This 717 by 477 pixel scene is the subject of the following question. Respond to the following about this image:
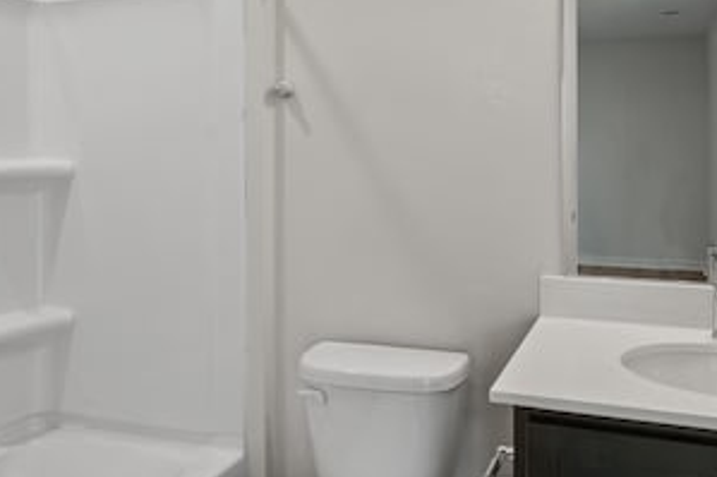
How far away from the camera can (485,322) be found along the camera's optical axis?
1830 mm

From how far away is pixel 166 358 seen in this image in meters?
2.20

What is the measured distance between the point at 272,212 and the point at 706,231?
114 centimetres

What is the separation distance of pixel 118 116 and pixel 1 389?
860mm

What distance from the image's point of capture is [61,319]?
229 centimetres

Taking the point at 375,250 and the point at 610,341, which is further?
the point at 375,250

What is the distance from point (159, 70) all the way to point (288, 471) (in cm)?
122

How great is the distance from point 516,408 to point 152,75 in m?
1.45

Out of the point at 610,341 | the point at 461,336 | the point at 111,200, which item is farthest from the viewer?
the point at 111,200

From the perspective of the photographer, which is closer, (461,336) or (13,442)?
(461,336)

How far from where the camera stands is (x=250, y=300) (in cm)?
206

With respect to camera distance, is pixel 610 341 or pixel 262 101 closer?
pixel 610 341

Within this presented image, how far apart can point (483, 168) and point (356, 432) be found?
2.37 feet

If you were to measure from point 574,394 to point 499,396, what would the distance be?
0.43 ft

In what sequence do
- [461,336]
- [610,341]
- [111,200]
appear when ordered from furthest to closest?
1. [111,200]
2. [461,336]
3. [610,341]

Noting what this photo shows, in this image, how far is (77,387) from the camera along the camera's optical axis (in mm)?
2334

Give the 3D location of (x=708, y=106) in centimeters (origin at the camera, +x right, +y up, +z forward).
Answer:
(86, 32, 160)

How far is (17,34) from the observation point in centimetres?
219

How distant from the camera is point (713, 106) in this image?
1.59 m

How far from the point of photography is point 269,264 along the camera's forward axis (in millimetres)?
2022

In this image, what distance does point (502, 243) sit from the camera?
70.5 inches

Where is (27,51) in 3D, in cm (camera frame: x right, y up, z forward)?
(-101, 59, 223)

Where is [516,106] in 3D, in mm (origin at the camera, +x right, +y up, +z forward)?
(411, 341, 1733)
